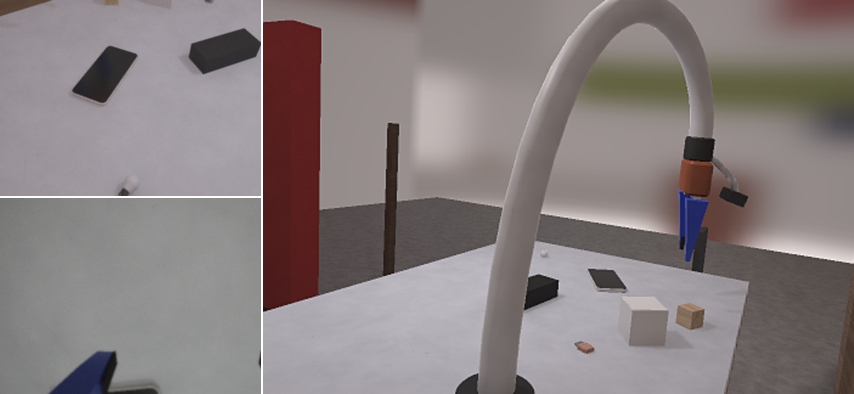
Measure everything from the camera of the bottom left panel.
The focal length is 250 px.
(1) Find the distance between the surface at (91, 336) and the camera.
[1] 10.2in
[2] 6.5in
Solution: [1] 10.2in
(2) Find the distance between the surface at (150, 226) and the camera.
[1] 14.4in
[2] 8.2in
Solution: [2] 8.2in
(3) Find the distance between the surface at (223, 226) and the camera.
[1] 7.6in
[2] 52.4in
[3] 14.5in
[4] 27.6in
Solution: [1] 7.6in
